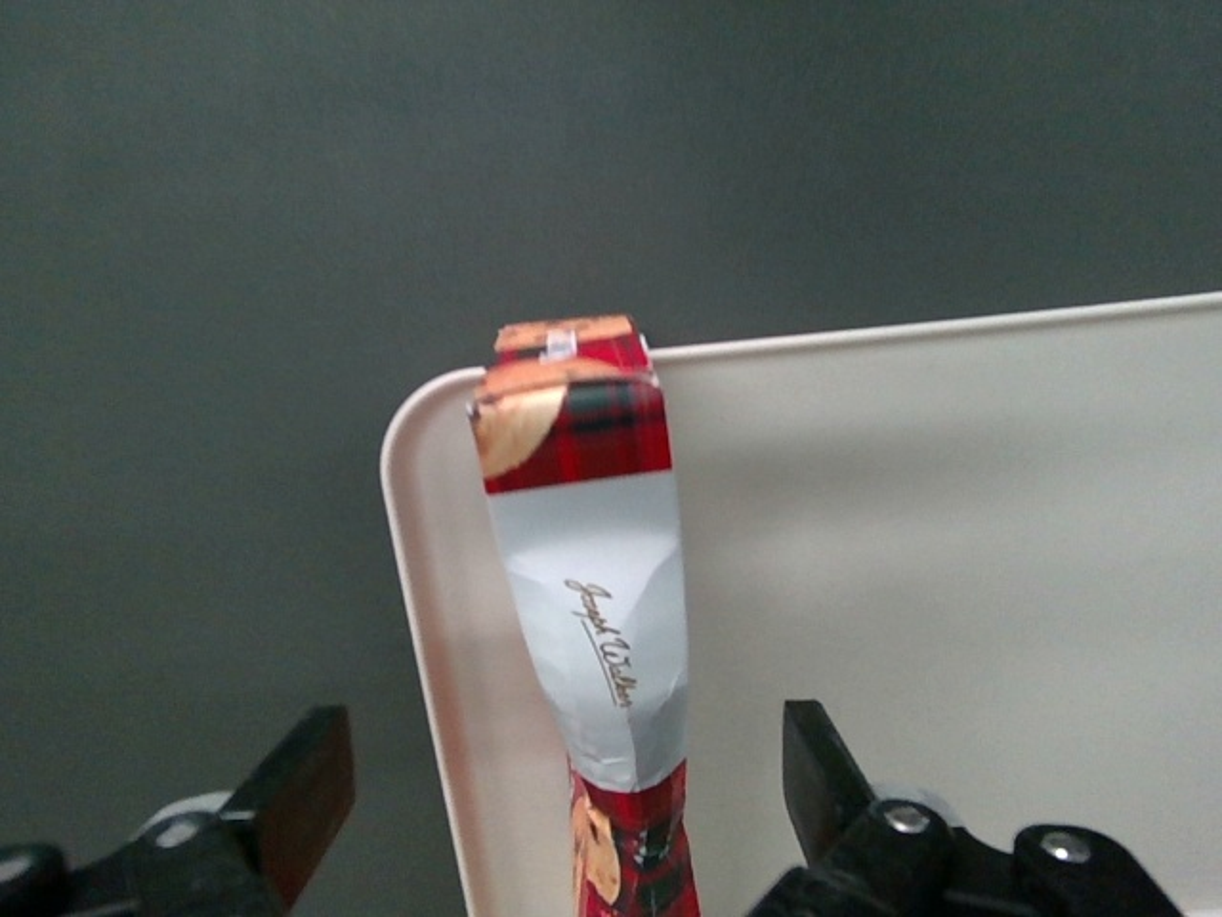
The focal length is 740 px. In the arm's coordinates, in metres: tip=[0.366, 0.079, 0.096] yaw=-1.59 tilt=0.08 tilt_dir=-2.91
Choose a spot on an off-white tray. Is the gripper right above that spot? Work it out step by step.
Off-white tray: at (951, 524)
Going straight down, the gripper lands at: (561, 705)
Gap right in the picture ≈ 0.133 m
Gap up in the picture ≈ 0.008 m
Picture right, in the arm's axes = (cos(yaw), sin(yaw)) = (cos(-1.59), sin(-1.59)) = (-0.019, -1.000)
Picture up, in the arm's axes = (-sin(yaw), cos(yaw)) = (1.000, -0.019)
Move = gap right × picture right + gap up × picture up = 0.133 × (-0.019, -1.000) + 0.008 × (1.000, -0.019) = (0.005, -0.133) m
Goal = tip + move = (0.366, 0.079) + (0.005, -0.133) = (0.371, -0.054) m
Distance to move = √(0.005² + (-0.133)²) = 0.133 m
Lined up (within 0.02 m)? 0.133 ≥ 0.02, so no
